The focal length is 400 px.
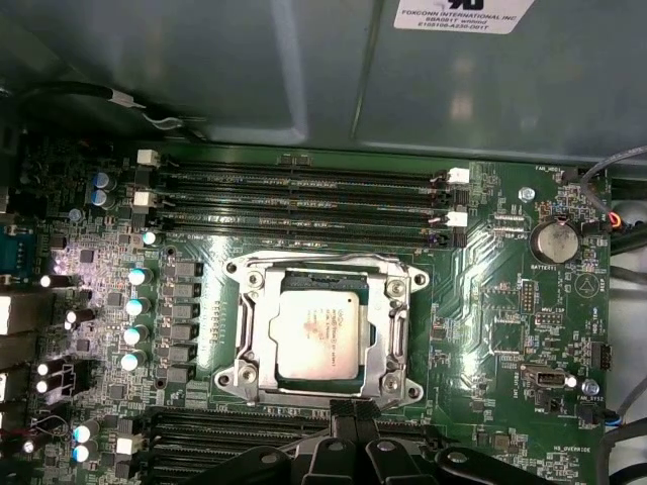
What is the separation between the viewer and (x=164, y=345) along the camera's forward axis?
0.199 metres

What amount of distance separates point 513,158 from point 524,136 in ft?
0.085

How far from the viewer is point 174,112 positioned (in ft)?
0.591

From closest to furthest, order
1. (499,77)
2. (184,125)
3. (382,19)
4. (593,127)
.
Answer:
1. (382,19)
2. (499,77)
3. (593,127)
4. (184,125)

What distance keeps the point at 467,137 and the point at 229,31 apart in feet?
0.376

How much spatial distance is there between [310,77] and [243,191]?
82 millimetres

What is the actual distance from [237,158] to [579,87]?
14.8 cm

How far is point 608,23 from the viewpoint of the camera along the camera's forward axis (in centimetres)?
9.6

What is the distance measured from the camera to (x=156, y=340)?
200mm

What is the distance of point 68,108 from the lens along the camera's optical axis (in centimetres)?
16.9

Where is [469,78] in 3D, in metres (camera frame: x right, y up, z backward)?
(0.047, 0.054, -0.127)

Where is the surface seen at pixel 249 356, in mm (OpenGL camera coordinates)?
(-36, -53, -196)

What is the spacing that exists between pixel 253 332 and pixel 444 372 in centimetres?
9.7

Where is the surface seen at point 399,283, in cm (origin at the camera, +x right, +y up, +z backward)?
(3.7, -1.7, -19.4)

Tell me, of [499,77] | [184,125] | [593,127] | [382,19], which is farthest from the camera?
[184,125]

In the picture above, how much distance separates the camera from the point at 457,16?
9.7cm

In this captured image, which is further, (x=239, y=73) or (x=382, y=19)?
(x=239, y=73)

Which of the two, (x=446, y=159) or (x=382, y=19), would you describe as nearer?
(x=382, y=19)

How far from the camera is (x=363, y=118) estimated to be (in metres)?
0.167

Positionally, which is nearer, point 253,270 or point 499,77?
point 499,77

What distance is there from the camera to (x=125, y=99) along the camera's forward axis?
0.162 m

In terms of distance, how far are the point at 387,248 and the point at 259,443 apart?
114 mm

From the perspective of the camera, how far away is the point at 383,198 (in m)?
0.200
